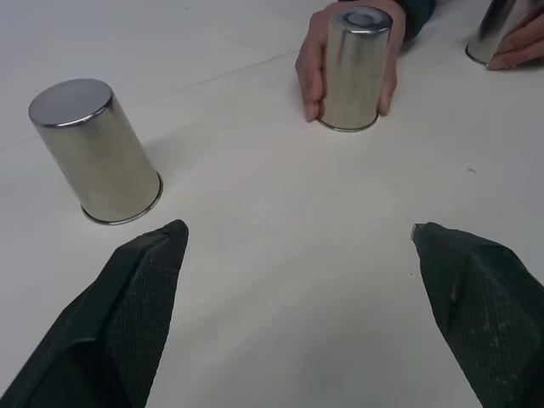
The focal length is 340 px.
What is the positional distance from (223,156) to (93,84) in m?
0.104

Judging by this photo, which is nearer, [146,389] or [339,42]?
[146,389]

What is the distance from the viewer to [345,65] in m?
0.246

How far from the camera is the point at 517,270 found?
6.6cm

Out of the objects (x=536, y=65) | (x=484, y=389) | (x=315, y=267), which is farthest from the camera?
(x=536, y=65)

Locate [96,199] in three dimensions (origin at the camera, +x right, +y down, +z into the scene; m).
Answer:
(-0.117, -0.004, 0.221)

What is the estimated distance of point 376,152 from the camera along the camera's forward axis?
268 mm

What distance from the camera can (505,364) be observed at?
0.063 m

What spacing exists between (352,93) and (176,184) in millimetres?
154

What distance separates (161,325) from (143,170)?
0.171 meters

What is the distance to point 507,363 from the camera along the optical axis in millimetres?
62

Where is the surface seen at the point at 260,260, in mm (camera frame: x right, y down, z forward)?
(-7, 34, 207)

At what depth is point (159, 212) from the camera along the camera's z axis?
0.786ft

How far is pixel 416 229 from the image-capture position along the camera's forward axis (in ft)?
0.335

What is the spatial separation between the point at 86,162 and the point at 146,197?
48 millimetres

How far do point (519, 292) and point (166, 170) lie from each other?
24.4 centimetres

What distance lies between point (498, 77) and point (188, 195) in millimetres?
319

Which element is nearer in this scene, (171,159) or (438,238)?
(438,238)

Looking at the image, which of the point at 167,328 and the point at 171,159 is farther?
the point at 171,159

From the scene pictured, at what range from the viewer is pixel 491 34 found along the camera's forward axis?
0.321 meters

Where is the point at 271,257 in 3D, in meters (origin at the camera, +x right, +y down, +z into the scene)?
(0.000, 0.033, 0.208)

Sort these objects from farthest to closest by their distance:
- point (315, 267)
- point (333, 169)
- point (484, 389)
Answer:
point (333, 169), point (315, 267), point (484, 389)

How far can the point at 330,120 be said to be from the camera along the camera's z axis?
281mm
